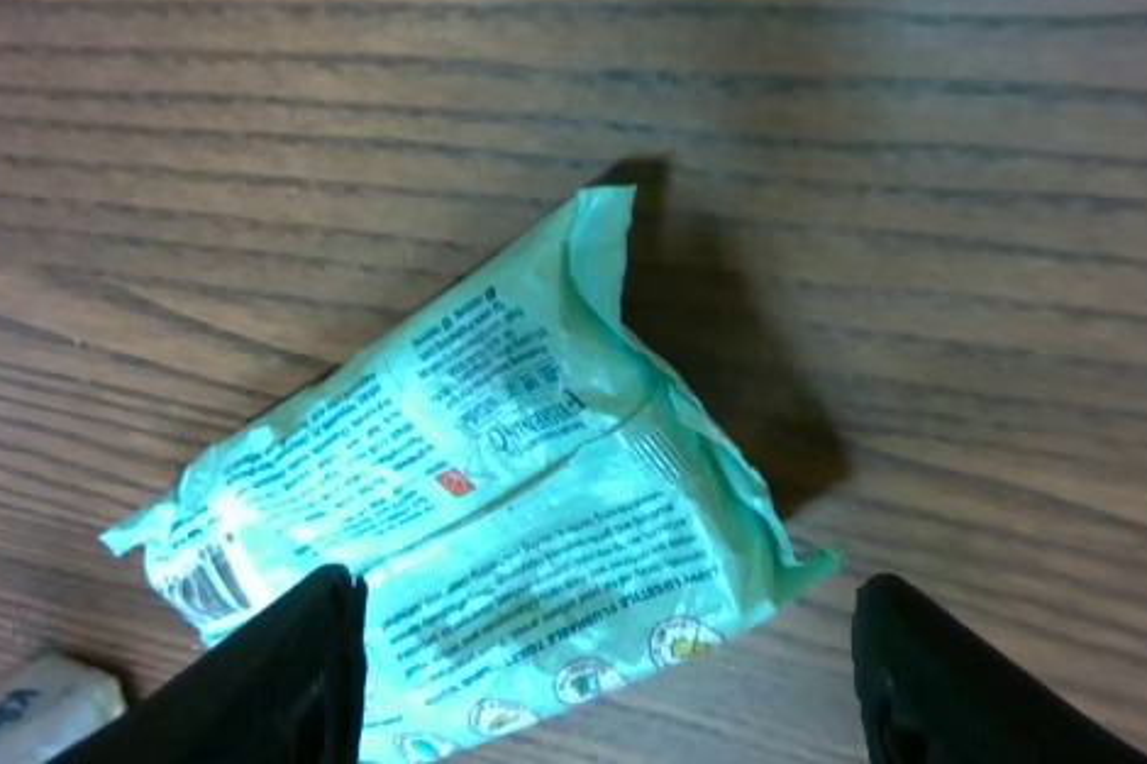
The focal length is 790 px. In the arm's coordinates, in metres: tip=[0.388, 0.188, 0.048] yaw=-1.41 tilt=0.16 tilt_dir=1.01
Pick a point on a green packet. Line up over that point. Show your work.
Green packet: pixel (503, 467)
Spot straight below the gripper: (652, 489)
Offset right in the image: about -0.023 m
Offset up in the image: about 0.002 m
Image right, in the arm's axes = (cos(yaw), sin(yaw)) = (cos(-1.41), sin(-1.41)) = (0.160, -0.987)
Image up, in the arm's axes = (-sin(yaw), cos(yaw)) = (0.987, 0.160)
Move = offset right * image right + offset up * image up = -0.023 * (0.160, -0.987) + 0.002 * (0.987, 0.160) = (-0.002, 0.023) m
Goal = tip + move = (0.388, 0.188) + (-0.002, 0.023) = (0.386, 0.211) m
Distance to move = sqrt((-0.002)^2 + 0.023^2) = 0.023 m
Lined up before the move (within 0.02 m)? 0.023 >= 0.02, so no
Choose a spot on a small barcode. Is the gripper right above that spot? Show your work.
Small barcode: pixel (206, 591)
Spot straight below the gripper: (652, 489)
Offset right in the image: about -0.081 m
Offset up in the image: about -0.028 m
Image right, in the arm's axes = (cos(yaw), sin(yaw)) = (cos(-1.41), sin(-1.41)) = (0.160, -0.987)
Image up, in the arm's axes = (-sin(yaw), cos(yaw)) = (0.987, 0.160)
Move = offset right * image right + offset up * image up = -0.081 * (0.160, -0.987) + (-0.028) * (0.987, 0.160) = (-0.041, 0.075) m
Goal = tip + move = (0.388, 0.188) + (-0.041, 0.075) = (0.347, 0.263) m
Distance to move = sqrt((-0.041)^2 + 0.075^2) = 0.085 m
Lined up (within 0.02 m)? 0.085 >= 0.02, so no
